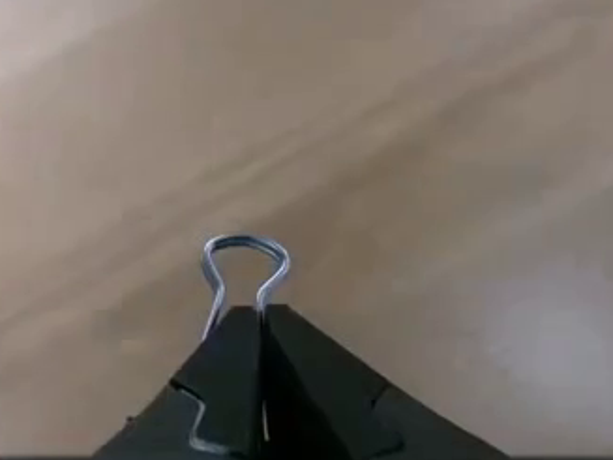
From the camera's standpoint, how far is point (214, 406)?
6.8 centimetres

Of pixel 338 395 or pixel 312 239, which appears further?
pixel 312 239

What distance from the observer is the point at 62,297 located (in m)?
0.123

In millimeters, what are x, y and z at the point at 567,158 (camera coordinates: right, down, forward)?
(51, -14, 129)

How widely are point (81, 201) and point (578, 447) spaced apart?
0.355 feet

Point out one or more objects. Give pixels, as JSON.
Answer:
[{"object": "silver wire handle", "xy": [246, 276]}]

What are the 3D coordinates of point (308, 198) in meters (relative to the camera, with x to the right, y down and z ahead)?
(0.000, -0.007, 0.128)

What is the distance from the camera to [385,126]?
13.1 centimetres

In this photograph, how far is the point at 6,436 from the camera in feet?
0.383

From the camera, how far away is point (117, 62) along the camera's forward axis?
0.446ft

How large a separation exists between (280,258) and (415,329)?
0.029 m

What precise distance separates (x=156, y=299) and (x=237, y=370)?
5.0 centimetres

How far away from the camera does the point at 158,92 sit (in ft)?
0.440

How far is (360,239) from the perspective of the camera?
125 mm

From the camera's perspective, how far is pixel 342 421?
0.067 metres
